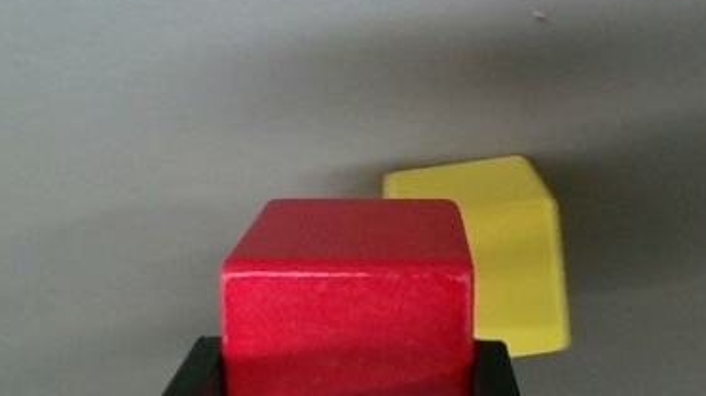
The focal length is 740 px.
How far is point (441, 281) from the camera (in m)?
0.14
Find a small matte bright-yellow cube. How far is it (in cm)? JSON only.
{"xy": [501, 249], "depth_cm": 20.9}
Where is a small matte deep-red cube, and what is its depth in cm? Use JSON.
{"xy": [350, 342], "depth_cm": 14.1}
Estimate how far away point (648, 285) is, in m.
0.26
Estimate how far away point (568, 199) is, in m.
0.26
